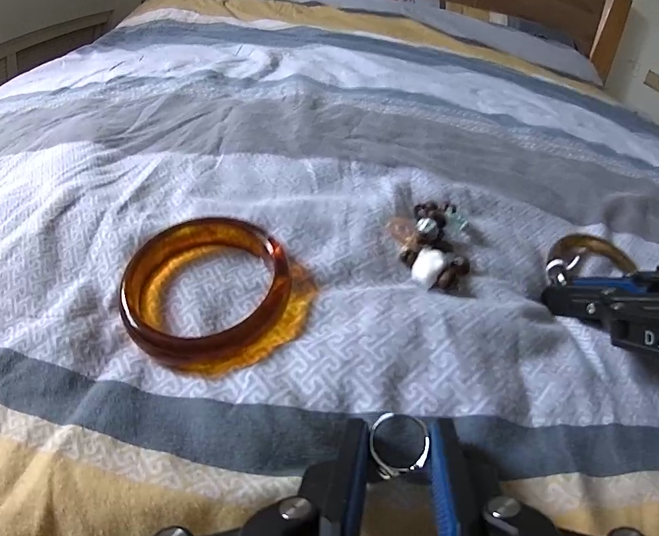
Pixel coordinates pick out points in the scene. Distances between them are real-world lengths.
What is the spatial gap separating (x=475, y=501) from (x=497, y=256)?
16.9cm

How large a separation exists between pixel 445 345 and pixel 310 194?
12.3 centimetres

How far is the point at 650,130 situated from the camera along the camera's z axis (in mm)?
772

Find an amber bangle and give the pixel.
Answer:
(194, 351)

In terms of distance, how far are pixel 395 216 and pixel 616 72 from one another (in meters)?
1.955

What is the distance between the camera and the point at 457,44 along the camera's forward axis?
3.521 ft

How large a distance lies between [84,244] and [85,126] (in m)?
0.209

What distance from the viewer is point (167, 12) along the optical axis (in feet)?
3.361

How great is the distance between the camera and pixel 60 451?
102 mm

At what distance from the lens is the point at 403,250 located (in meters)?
0.196

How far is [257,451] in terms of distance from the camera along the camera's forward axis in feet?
0.382

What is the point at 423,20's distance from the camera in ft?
3.800

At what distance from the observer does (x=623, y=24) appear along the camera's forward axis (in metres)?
1.200

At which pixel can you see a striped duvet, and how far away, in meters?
[340, 107], 0.380 meters

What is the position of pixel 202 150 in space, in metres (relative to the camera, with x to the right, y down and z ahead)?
(-0.092, -0.084, 0.274)

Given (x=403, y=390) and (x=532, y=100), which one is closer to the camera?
(x=403, y=390)

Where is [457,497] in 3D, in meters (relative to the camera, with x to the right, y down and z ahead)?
(0.025, 0.047, 0.072)

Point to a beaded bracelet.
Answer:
(429,258)

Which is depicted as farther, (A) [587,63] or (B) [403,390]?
(A) [587,63]

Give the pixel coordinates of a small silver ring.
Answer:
(399, 455)
